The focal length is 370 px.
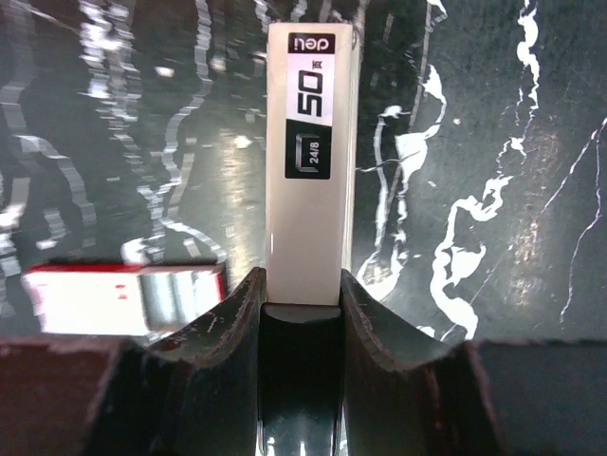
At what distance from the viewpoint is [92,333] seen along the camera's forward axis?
21.9cm

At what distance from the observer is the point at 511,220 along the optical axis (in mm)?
174

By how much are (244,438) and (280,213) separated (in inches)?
2.42

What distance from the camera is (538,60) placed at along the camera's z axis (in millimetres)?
152

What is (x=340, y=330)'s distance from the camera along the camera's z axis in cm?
11.6

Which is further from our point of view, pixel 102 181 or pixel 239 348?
pixel 102 181

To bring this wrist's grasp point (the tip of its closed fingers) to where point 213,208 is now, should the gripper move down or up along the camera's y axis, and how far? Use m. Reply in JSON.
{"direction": "up", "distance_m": 0.032}

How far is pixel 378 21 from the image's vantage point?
0.512 ft

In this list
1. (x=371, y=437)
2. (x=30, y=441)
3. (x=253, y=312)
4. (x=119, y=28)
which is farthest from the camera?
(x=119, y=28)

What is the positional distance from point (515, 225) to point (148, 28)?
7.67 inches

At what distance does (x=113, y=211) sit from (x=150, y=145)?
0.146ft

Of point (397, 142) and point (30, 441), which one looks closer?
point (30, 441)

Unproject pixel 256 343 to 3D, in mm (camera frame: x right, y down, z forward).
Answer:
(-16, 35, 117)

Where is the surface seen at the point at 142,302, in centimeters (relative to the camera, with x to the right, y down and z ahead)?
(-9.3, 4.0, 20.8)

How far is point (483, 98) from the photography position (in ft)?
0.523

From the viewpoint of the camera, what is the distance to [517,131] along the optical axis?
0.530ft

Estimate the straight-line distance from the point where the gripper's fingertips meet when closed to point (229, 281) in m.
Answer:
0.071

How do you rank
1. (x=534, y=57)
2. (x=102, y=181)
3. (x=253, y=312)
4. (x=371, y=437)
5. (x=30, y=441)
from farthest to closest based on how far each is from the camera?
(x=102, y=181) > (x=534, y=57) > (x=253, y=312) > (x=371, y=437) > (x=30, y=441)

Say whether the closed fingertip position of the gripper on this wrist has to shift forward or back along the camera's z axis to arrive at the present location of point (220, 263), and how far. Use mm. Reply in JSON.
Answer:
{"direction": "forward", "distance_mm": 55}

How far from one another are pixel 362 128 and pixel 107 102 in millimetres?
127

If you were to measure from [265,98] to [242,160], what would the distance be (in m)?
0.031

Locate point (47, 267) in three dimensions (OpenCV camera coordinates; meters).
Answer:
(-0.152, 0.021, 0.216)

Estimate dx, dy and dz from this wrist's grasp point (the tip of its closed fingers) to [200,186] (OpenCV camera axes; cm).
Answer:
(-5.3, -4.3, 4.2)

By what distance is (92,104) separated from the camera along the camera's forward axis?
185 mm

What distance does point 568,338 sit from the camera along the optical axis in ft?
0.618

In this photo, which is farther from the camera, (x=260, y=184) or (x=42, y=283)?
(x=42, y=283)

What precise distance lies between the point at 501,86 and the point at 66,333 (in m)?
0.269
